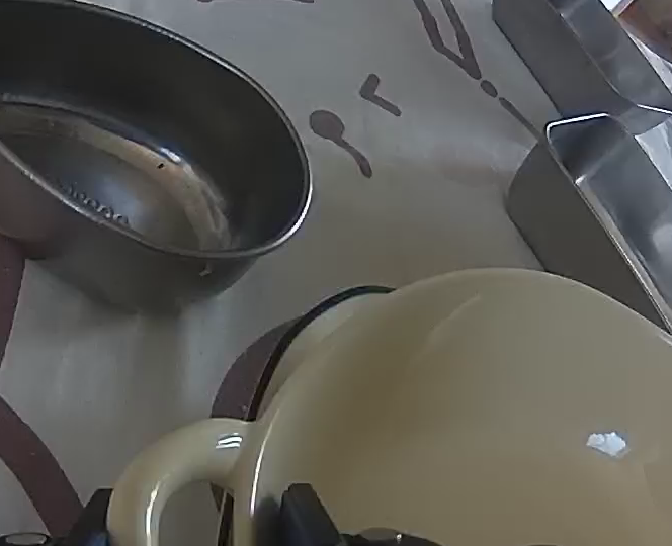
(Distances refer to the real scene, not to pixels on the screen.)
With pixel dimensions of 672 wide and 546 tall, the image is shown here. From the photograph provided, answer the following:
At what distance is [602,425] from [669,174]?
387 mm

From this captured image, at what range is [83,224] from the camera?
0.586 ft

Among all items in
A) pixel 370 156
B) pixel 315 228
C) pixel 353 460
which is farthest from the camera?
pixel 370 156

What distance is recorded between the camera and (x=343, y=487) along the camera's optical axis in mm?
181

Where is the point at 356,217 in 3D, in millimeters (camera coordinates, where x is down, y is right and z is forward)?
(-22, 8, 301)

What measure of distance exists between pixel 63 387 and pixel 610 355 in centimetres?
16.0

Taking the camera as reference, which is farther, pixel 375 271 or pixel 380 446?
pixel 375 271

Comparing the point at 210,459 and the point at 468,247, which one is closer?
the point at 210,459

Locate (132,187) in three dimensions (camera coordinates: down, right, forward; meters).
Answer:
(-0.029, -0.066, 0.241)

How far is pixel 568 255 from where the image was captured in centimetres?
34.4

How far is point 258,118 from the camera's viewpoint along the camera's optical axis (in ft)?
0.775

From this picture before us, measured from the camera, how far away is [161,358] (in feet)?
0.714

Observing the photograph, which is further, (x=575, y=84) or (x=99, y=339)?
(x=575, y=84)

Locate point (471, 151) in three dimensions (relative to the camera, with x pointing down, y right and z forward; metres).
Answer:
(-0.062, 0.070, 0.381)

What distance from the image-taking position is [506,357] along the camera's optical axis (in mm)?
209

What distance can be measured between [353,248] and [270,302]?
5.2 centimetres

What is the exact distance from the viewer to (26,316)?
0.658ft

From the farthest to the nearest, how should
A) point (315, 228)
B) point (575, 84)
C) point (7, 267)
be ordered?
point (575, 84) → point (315, 228) → point (7, 267)

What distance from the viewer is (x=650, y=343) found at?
221 mm

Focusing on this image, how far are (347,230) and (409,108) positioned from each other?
106 millimetres

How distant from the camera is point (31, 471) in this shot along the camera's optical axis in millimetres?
177

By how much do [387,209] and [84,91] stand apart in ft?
0.444

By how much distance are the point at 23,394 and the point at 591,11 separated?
503mm
